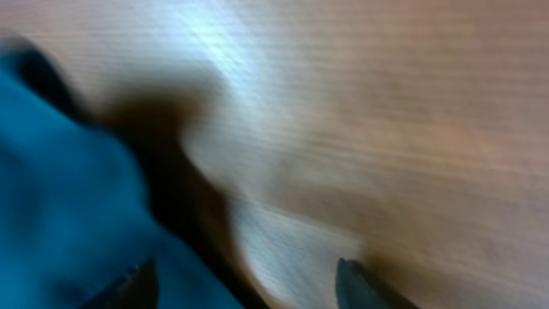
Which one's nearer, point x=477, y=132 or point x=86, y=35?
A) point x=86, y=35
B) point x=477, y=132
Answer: B
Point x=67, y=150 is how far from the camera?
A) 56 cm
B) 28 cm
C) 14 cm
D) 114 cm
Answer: C
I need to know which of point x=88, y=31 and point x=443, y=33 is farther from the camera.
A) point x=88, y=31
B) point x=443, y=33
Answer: A
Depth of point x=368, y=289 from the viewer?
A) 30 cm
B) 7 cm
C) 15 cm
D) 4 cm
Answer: B
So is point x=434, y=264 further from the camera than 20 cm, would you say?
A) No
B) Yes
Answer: A
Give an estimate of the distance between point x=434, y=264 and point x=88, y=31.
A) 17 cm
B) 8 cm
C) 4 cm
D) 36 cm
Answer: A
